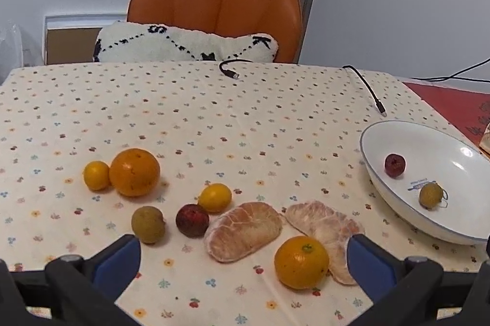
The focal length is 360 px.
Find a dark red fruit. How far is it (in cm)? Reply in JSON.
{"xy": [193, 220], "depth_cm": 26.9}
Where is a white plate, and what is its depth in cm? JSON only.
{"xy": [487, 213], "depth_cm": 34.1}
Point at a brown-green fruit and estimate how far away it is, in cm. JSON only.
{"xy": [148, 224], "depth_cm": 25.3}
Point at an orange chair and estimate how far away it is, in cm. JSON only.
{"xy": [216, 1], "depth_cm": 96.4}
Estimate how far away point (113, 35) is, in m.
0.859
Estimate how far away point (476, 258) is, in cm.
29.7
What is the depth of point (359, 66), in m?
1.533
